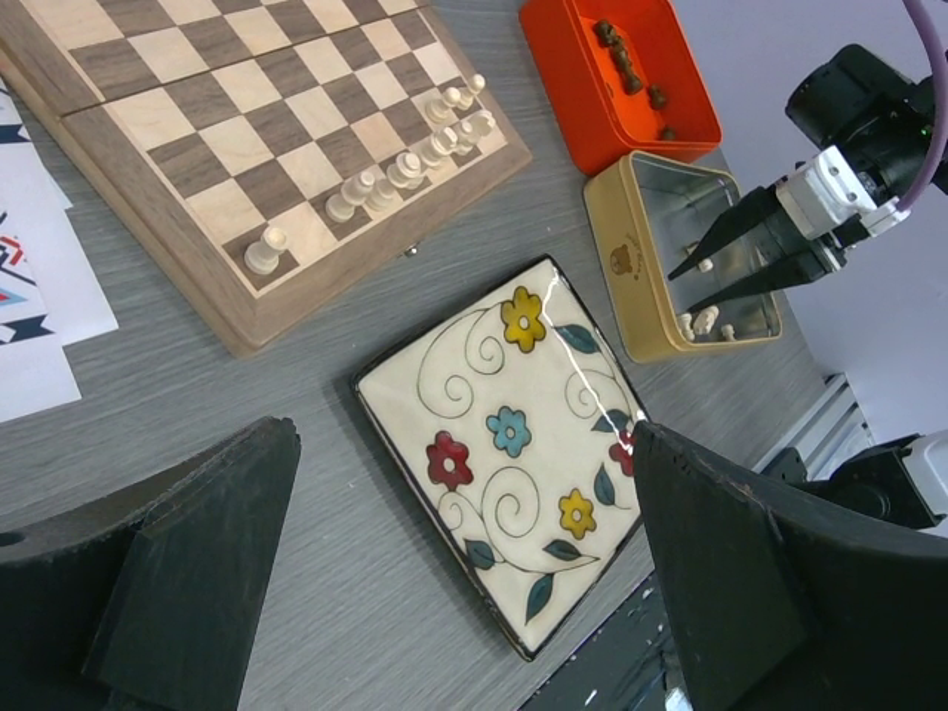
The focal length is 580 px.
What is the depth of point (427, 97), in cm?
42.1
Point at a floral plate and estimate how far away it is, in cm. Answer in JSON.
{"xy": [505, 411], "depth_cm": 40.6}
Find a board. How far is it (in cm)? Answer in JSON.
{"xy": [215, 117], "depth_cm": 32.2}
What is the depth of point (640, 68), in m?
0.66
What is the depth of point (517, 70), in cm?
53.2
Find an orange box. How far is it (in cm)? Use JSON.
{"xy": [608, 125], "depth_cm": 50.9}
